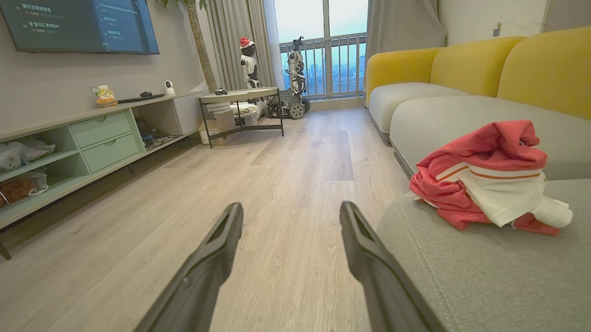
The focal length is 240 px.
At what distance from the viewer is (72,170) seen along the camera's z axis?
1394mm

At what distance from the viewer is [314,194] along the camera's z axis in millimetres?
1289

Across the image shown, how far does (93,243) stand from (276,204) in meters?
0.851

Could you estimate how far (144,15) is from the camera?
2277 millimetres

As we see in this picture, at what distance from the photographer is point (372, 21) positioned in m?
3.213

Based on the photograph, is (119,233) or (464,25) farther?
(464,25)

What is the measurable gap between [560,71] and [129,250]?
6.414 ft

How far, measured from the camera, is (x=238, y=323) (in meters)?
0.651

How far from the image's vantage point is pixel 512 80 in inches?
53.19

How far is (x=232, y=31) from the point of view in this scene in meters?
3.532

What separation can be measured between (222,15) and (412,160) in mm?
3470

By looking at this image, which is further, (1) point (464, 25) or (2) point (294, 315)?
(1) point (464, 25)

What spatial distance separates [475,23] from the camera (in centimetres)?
225.1

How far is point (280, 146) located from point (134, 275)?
148.9 cm

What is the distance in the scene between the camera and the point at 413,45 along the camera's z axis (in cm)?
306.9

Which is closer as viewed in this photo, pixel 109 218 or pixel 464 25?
pixel 109 218

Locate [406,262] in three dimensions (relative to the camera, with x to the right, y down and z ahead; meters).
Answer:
(0.164, 0.144, 0.368)

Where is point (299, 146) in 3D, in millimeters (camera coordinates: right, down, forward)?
(37, -161, 2100)

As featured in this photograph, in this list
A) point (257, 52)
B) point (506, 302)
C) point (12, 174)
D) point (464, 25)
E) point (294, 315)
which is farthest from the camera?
point (257, 52)

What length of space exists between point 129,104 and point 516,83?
2331 millimetres

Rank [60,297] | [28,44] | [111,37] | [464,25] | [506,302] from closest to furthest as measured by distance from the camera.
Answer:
[506,302] < [60,297] < [28,44] < [111,37] < [464,25]

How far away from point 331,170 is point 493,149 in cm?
121.1

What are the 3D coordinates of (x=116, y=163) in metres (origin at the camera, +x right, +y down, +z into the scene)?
(-1.154, -0.017, 1.551)
